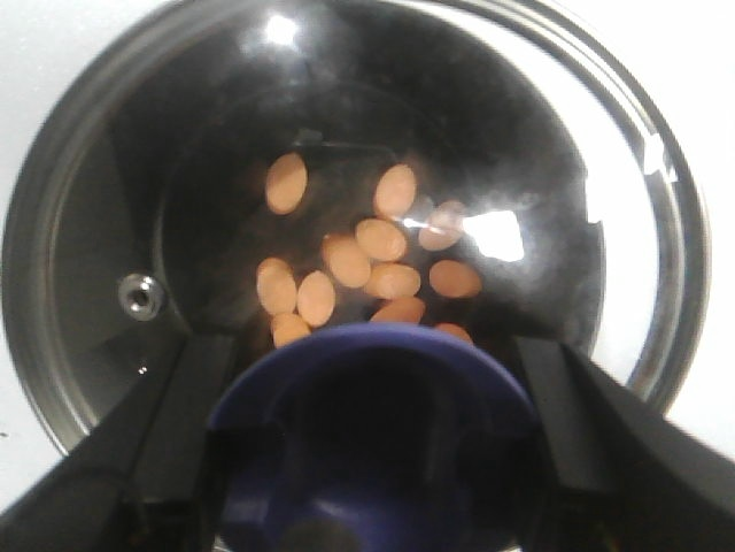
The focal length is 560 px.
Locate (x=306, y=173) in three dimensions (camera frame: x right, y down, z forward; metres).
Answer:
(-0.027, -0.033, 0.240)

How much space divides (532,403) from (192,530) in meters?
0.06

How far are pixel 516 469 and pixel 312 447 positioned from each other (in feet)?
0.11

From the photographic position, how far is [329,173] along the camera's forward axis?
0.24 m

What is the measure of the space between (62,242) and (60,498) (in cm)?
13.5

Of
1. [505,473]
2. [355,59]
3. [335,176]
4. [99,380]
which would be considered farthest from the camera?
[335,176]

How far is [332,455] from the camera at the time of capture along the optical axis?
0.325 ft

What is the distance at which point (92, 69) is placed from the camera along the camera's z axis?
18.0 centimetres

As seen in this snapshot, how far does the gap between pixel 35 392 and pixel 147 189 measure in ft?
0.29

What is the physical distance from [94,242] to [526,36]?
165 millimetres

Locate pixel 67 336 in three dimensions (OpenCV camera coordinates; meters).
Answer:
(-0.096, 0.027, 0.182)

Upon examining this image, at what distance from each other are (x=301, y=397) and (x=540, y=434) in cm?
3.9

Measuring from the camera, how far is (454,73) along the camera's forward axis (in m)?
0.22

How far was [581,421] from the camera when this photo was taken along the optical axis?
0.09m

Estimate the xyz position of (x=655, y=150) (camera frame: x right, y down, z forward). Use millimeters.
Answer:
(93, -33, 185)

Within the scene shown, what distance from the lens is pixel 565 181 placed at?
23.3 cm

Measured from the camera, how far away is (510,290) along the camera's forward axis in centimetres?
24.4

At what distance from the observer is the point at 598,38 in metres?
0.18

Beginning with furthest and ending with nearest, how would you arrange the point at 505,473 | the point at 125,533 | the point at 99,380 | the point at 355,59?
the point at 355,59
the point at 99,380
the point at 505,473
the point at 125,533

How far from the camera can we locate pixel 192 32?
190 millimetres

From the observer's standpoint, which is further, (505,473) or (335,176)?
(335,176)

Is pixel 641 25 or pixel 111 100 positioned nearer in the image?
pixel 111 100

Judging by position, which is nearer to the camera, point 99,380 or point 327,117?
point 99,380
